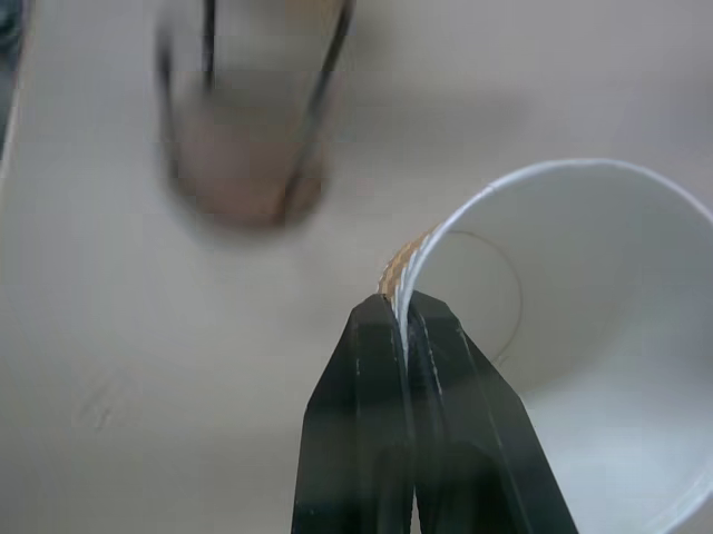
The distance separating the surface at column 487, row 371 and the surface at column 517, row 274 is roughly 77 millimetres.
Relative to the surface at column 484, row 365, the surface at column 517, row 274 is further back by 69 millimetres.
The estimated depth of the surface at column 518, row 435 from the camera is 60 millimetres.
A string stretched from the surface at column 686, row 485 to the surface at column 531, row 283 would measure 63 millimetres.
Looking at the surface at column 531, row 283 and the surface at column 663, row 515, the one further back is the surface at column 531, row 283.
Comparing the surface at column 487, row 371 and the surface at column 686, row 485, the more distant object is the surface at column 686, row 485.
